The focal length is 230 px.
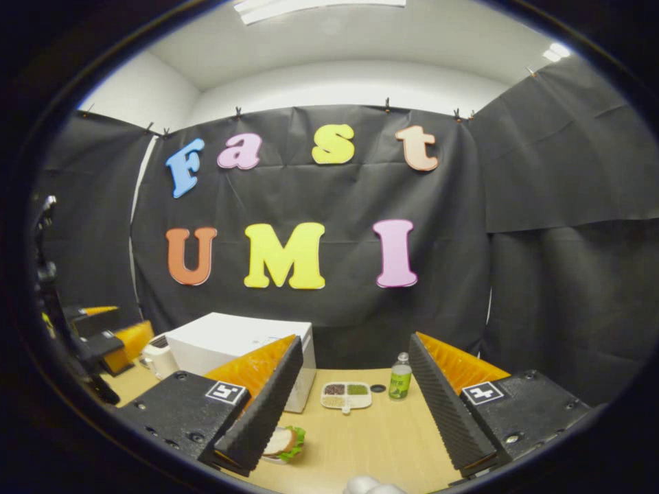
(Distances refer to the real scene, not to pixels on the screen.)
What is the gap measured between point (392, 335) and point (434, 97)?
1.494m

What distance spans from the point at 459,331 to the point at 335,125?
4.206 feet

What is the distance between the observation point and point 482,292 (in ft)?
2.617

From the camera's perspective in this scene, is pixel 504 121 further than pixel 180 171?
No

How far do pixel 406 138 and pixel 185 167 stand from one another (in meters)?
1.178

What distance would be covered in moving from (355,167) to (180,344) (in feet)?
3.410

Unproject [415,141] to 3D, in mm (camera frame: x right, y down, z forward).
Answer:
(404, -587, 895)

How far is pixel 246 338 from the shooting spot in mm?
581

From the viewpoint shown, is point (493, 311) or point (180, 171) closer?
point (493, 311)

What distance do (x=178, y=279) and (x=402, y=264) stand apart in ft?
3.660

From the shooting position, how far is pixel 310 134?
37.69 inches

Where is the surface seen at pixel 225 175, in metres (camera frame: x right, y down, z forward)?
(-0.528, -0.402, 0.962)

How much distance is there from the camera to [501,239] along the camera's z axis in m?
0.719

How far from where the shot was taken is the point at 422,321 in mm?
864

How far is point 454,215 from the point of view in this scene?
0.858 m

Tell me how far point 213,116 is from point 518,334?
1965 millimetres

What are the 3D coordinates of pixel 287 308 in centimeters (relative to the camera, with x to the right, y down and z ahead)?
(-18.8, 30.6, 92.7)

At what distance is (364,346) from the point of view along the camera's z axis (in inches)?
35.02

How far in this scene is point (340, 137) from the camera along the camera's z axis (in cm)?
94.5

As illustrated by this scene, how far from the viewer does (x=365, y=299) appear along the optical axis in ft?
2.953
